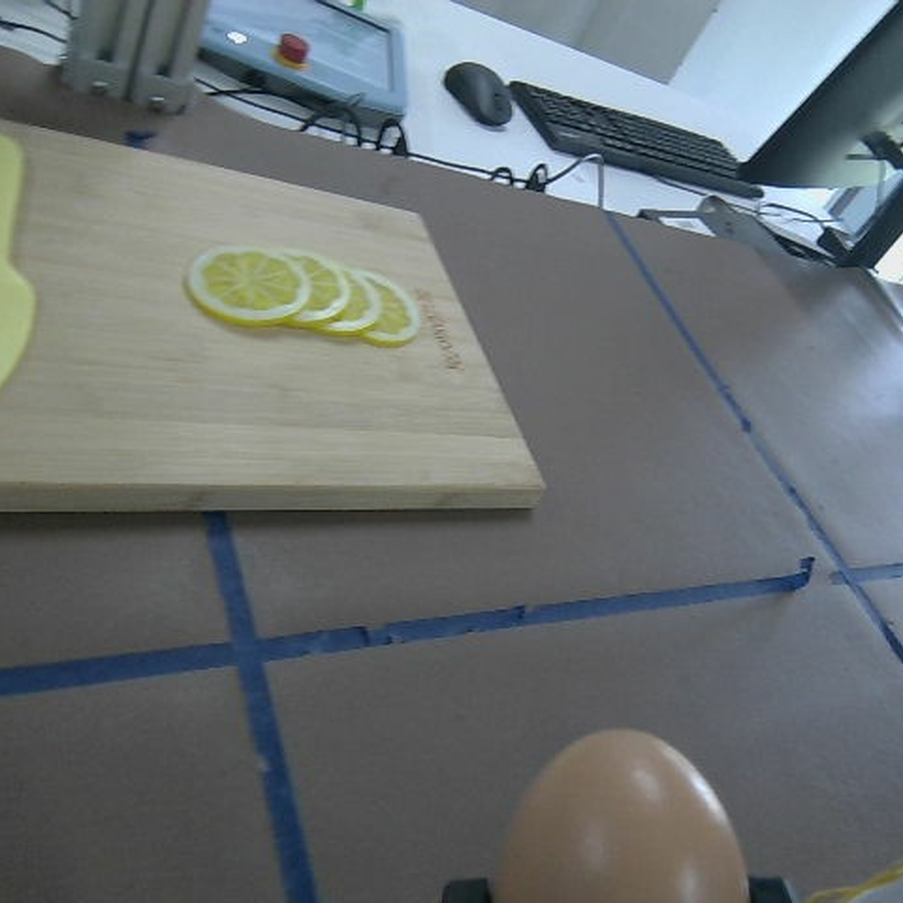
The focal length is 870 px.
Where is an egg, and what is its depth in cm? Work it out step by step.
Location: (619, 823)
Opposite edges: (514, 816), (727, 816)
Apparent size = 727 − 514 = 213 px
True size ≈ 3.9 cm
Distance = focal length × true size / apparent size = 870 × 3.9 / 213 = 15.9 cm
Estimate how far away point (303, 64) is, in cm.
82.7
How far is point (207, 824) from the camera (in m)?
0.285
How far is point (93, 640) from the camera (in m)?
0.306
